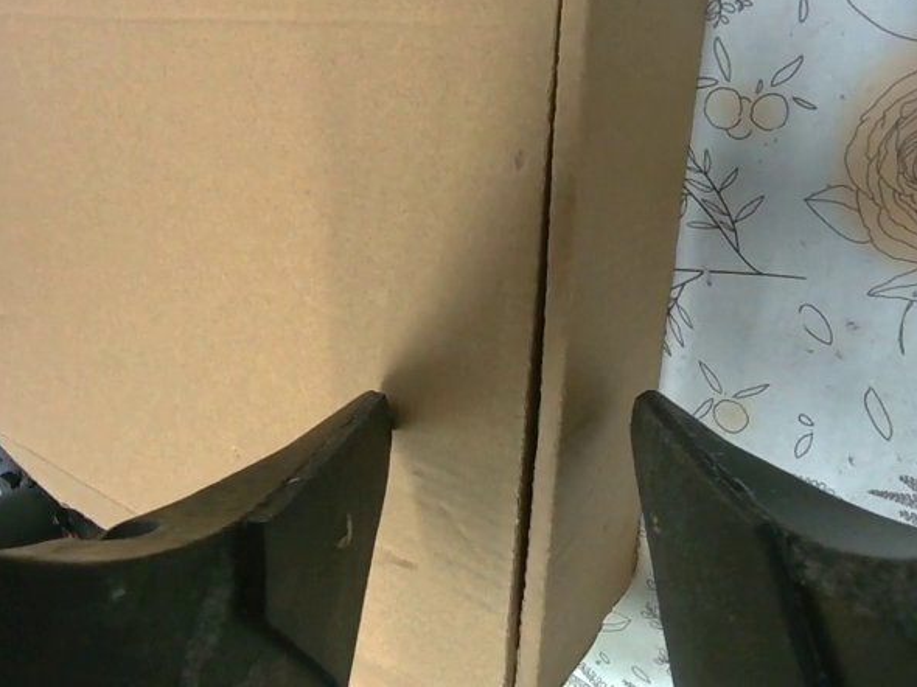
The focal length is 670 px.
**How far to go forward till I'm level with the box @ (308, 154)? Measure in cm. Number only.**
3.6

**How far do I need to slide sideways to line up with the box? Measure in cm. Number only. Count right as positive.**
-4.3

